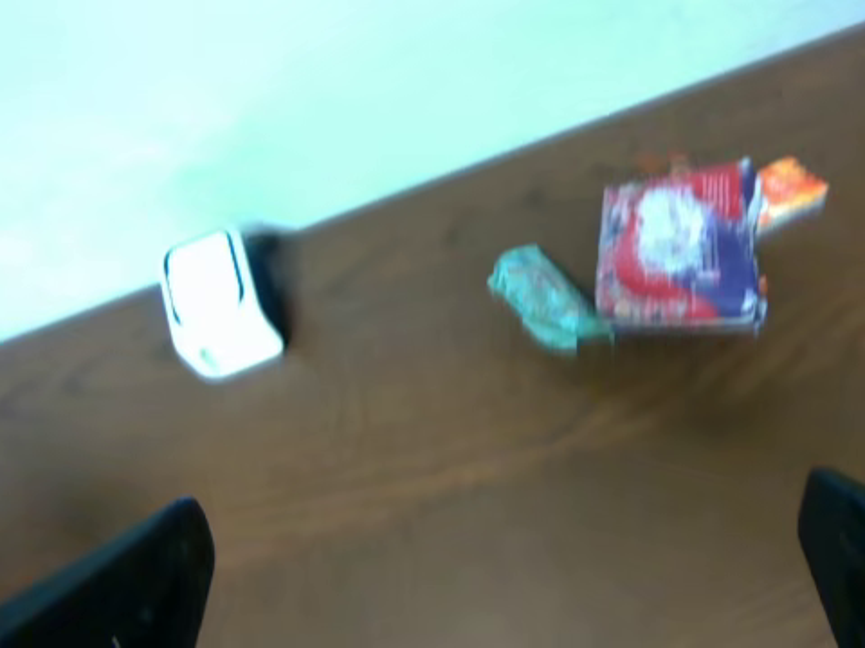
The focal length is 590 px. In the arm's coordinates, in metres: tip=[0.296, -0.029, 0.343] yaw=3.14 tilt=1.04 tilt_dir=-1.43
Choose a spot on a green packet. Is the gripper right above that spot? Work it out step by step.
Green packet: pixel (527, 281)
Where the gripper would land: below the image
Gap right in the image ≈ -0.038 m
Gap up in the image ≈ 0.288 m
Image right, in the arm's axes = (cos(yaw), sin(yaw)) = (cos(3.14), sin(3.14)) = (-1.000, 0.002)
Image up, in the arm's axes = (-sin(yaw), cos(yaw)) = (-0.002, -1.000)
Move = gap right × image right + gap up × image up = -0.038 × (-1.000, 0.002) + 0.288 × (-0.002, -1.000) = (0.037, -0.288) m
Goal = tip + move = (0.296, -0.029) + (0.037, -0.288) = (0.333, -0.317) m
Distance to move = √(0.037² + (-0.288)²) = 0.290 m
Lined up (within 0.02 m)? 0.290 ≥ 0.02, so no
